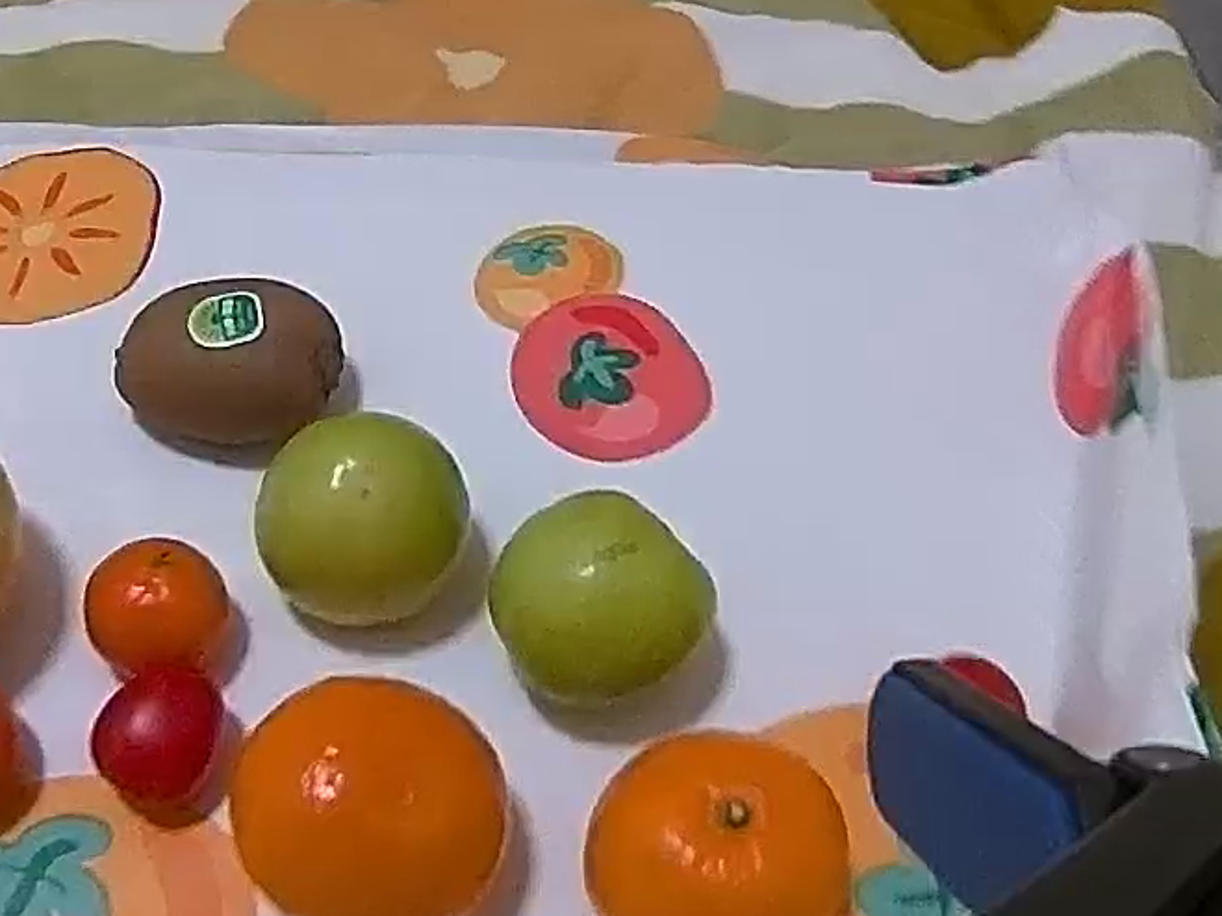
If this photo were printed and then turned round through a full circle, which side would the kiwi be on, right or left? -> left
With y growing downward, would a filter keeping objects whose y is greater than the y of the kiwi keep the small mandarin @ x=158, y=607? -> yes
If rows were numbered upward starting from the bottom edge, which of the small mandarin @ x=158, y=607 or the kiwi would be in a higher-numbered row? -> the kiwi
